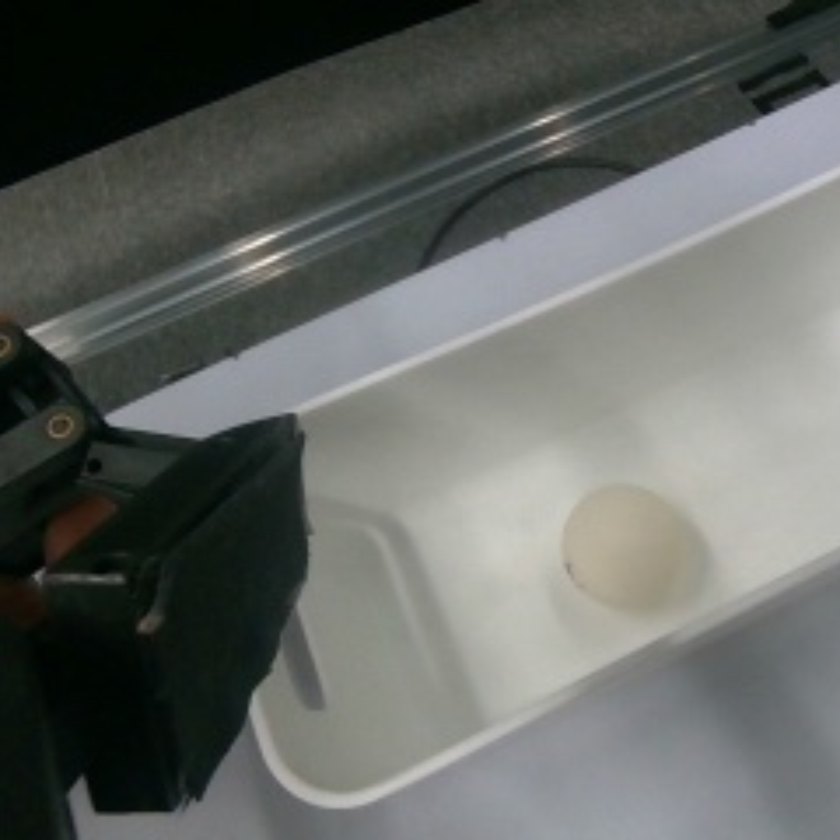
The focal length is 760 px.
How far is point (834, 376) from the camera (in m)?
0.290
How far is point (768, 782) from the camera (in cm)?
24.2
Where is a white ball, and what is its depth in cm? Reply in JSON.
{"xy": [628, 533], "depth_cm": 27.8}
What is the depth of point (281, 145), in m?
1.308
